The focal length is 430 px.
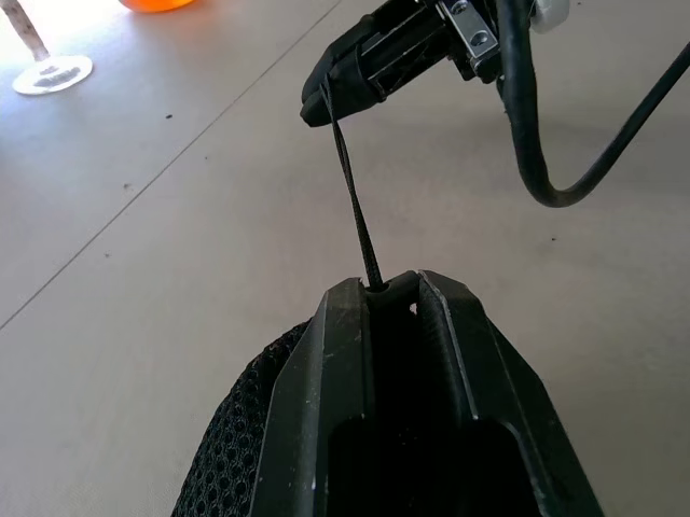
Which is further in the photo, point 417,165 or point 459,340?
point 417,165

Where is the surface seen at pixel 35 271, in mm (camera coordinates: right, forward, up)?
(-157, 212, -6)

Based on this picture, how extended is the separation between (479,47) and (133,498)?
0.190m

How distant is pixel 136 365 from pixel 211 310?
0.036 metres

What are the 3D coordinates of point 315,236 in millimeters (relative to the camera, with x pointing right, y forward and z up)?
(-15, 207, 11)

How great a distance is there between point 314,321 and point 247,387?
0.021m

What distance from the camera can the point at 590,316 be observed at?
16.1 cm

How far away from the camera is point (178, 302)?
7.47 inches

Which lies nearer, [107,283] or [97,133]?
[107,283]

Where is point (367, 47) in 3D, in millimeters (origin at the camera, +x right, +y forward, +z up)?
(9, 178, 89)

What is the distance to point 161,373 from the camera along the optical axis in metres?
0.167

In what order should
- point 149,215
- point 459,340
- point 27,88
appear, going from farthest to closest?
point 27,88 → point 149,215 → point 459,340

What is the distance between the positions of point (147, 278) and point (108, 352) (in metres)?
0.040

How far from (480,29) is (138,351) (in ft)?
0.589

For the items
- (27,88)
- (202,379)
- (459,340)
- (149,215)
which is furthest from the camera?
(27,88)

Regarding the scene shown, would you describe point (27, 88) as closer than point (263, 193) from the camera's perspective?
No

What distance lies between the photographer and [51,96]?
1.126ft

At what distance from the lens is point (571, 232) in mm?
189

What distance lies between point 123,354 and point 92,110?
0.235 metres

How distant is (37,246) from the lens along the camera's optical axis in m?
0.224

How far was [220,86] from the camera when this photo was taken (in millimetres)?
323

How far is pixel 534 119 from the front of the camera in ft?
0.298

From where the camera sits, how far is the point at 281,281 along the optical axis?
191mm
